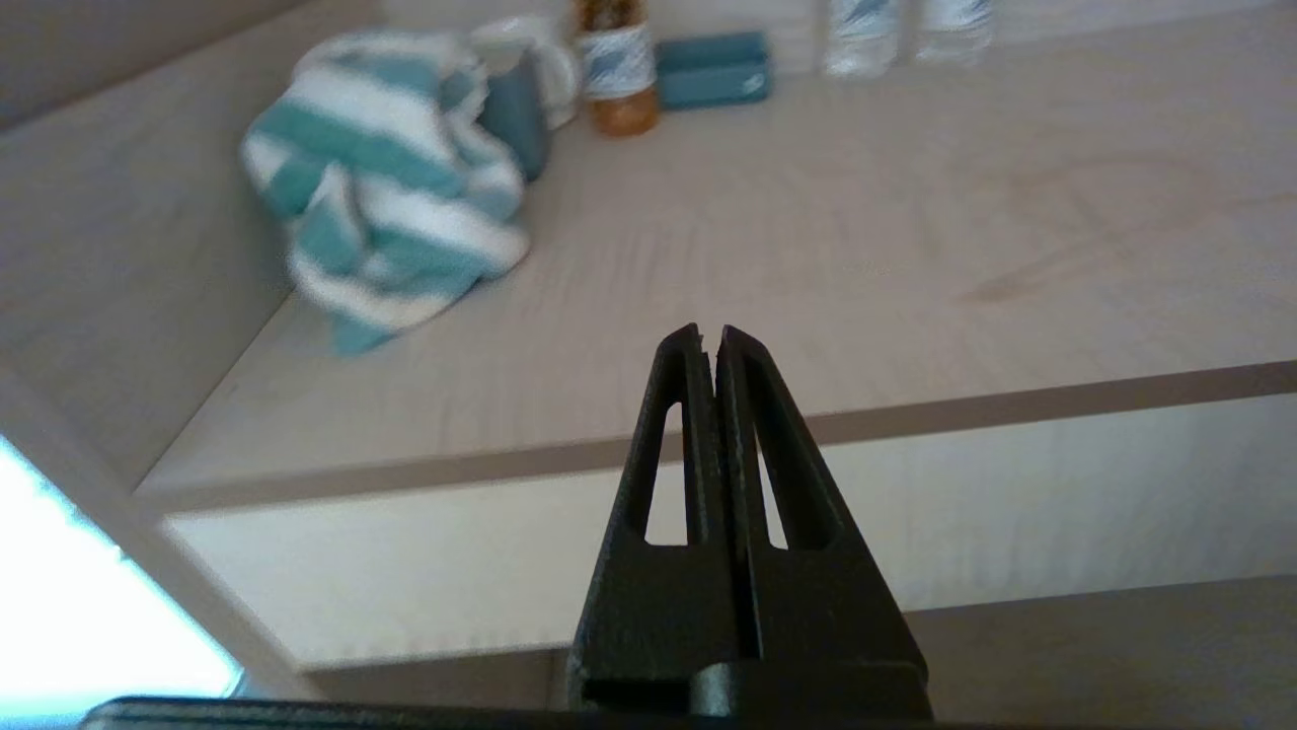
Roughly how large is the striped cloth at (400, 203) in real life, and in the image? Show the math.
True size ≈ 18.1 cm
Edges: (331, 41), (445, 307)
Size in the image = √((445 − 331)² + (307 − 41)²) = 289 px
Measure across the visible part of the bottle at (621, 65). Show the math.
True size ≈ 6.0 cm
Edges: (586, 70), (654, 61)
Size in the image = √((654 − 586)² + (70 − 61)²) = 69 px
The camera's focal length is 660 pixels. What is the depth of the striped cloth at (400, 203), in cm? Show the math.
Distance = focal length × true size ÷ size in the image = 660 × 18.1 ÷ 289 = 41.3 cm
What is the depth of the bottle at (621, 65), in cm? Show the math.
Distance = focal length × true size ÷ size in the image = 660 × 6.0 ÷ 69 = 57.4 cm
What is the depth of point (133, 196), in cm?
32.4
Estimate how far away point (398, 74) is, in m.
0.384
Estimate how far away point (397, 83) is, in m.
0.381
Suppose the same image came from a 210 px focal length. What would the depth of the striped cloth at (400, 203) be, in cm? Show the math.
Distance = focal length × true size ÷ size in the image = 210 × 18.1 ÷ 289 = 13.2 cm
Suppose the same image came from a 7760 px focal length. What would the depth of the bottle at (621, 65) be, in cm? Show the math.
Distance = focal length × true size ÷ size in the image = 7760 × 6.0 ÷ 69 = 674.8 cm
